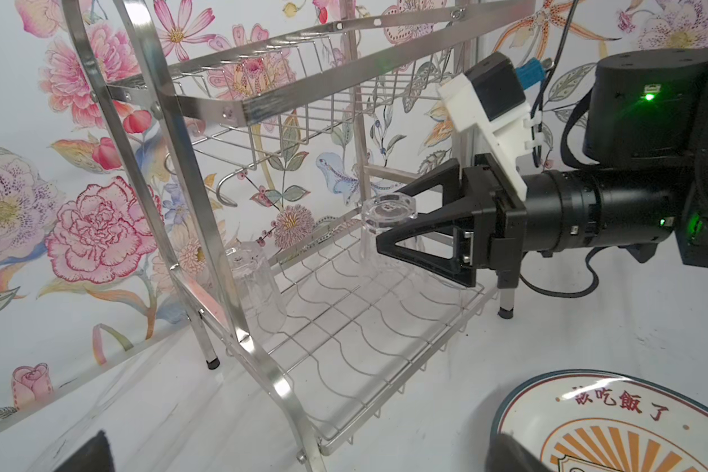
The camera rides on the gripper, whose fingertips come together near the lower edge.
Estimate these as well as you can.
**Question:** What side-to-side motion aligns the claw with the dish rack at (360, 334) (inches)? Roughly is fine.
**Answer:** Should be 3 in to the right.

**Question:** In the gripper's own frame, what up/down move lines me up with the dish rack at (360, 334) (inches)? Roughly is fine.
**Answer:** The gripper should go 9 in down.

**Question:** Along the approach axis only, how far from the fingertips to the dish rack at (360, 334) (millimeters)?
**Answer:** The dish rack at (360, 334) is 335 mm ahead.

